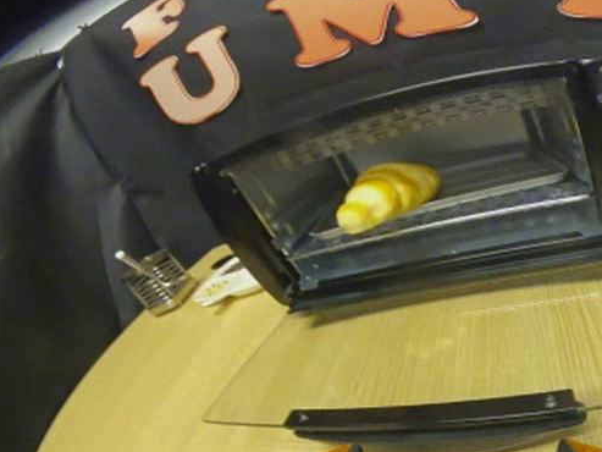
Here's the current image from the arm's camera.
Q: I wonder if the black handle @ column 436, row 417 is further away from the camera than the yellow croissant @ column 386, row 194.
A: No
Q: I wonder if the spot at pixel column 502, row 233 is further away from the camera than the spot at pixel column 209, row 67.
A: No
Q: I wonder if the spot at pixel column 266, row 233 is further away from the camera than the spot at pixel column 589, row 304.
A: Yes
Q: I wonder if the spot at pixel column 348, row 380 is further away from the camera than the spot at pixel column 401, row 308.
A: No
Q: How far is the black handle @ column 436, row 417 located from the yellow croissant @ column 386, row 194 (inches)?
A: 8.0 in
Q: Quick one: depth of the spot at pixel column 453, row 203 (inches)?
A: 12.8 in
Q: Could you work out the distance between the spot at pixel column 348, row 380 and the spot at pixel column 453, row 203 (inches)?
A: 7.5 in
